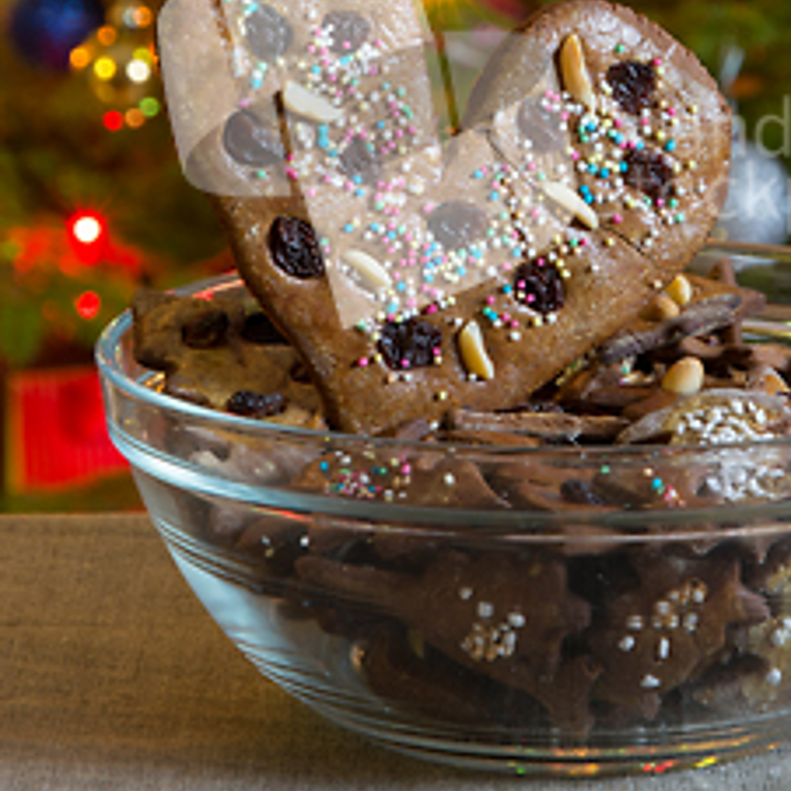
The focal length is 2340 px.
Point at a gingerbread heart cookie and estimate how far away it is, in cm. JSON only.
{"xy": [425, 204], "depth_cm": 58.6}
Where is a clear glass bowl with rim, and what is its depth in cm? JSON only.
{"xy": [610, 540], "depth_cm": 52.0}
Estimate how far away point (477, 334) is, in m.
0.583
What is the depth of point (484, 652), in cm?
52.4
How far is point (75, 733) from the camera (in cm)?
56.6
